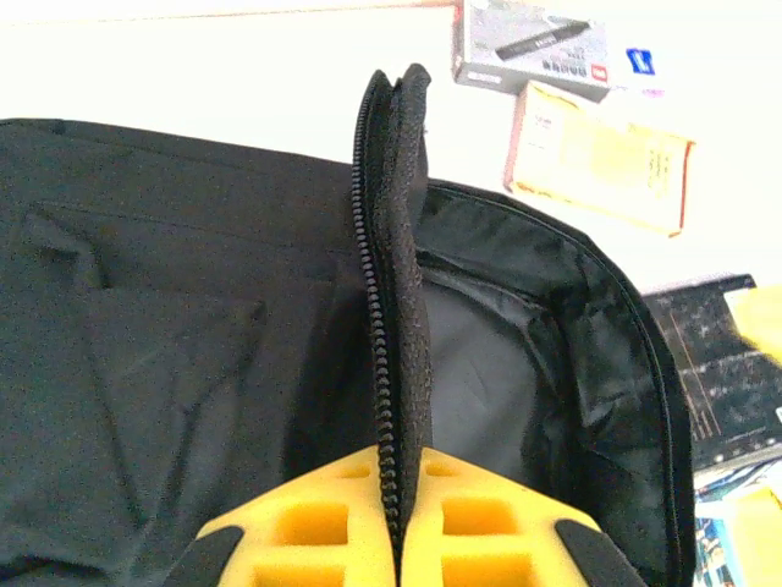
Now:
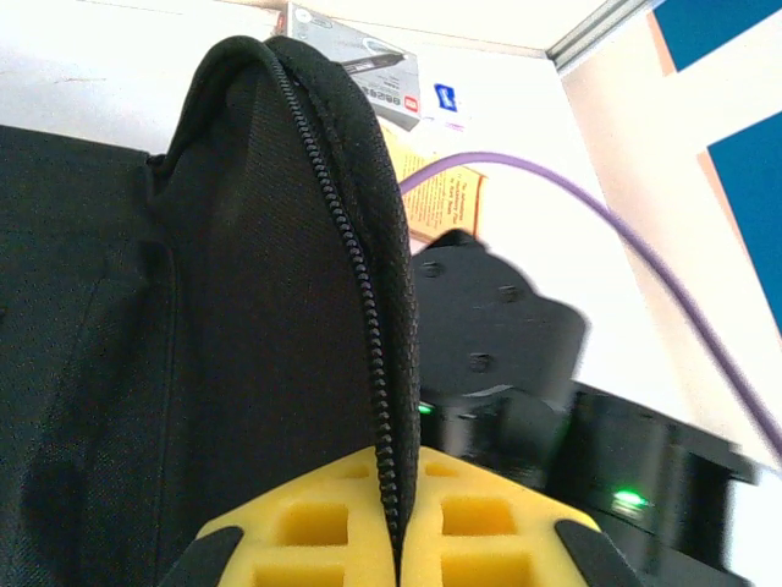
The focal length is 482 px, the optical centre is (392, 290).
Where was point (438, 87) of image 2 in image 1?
[630, 52]
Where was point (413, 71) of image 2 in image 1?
[600, 39]
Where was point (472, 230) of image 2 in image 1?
[680, 205]
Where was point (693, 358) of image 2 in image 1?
out of view
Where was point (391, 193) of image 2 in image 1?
moved
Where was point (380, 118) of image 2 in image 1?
[565, 92]
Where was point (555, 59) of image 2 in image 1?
out of view
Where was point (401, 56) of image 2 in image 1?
[586, 25]
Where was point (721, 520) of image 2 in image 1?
out of view
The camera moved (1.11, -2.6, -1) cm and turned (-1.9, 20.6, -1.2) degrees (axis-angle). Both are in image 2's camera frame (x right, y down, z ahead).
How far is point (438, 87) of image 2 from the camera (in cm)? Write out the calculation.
Match in image 1: (630, 52)
Lens distortion: small
With the camera's turn undone = (630, 52) rotated by (1.9, -20.6, 1.2) degrees = (446, 60)
Parallax in y = 60 − 87 = -27 px
Pixels from centre = 60 − 290 = -230 px
Depth = (focal length × move down − pixels from centre × move ahead) ÷ parallax = (482 × (-2.6) − (-230) × (-1)) ÷ (-27) = (-1253.2 − 230) ÷ (-27) = -1483.2 ÷ (-27) = 54.9 cm
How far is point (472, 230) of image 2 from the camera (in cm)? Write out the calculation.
Match in image 1: (680, 205)
Lens distortion: small
With the camera's turn undone = (680, 205) rotated by (1.9, -20.6, 1.2) degrees = (482, 204)
Parallax in y = 204 − 230 = -26 px
Pixels from centre = 204 − 290 = -86 px
Depth = (focal length × move down − pixels from centre × move ahead) ÷ parallax = (482 × (-2.6) − (-86) × (-1)) ÷ (-26) = (-1253.2 − 86) ÷ (-26) = -1339.2 ÷ (-26) = 51.5 cm
